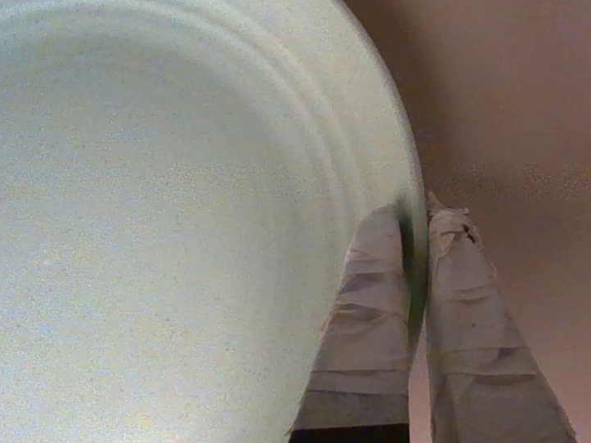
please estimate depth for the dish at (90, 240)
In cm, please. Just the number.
17.4
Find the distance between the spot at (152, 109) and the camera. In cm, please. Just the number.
17.2
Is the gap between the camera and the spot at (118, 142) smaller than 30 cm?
Yes.
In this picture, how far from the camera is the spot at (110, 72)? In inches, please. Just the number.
6.9
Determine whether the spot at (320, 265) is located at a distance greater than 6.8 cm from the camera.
Yes.
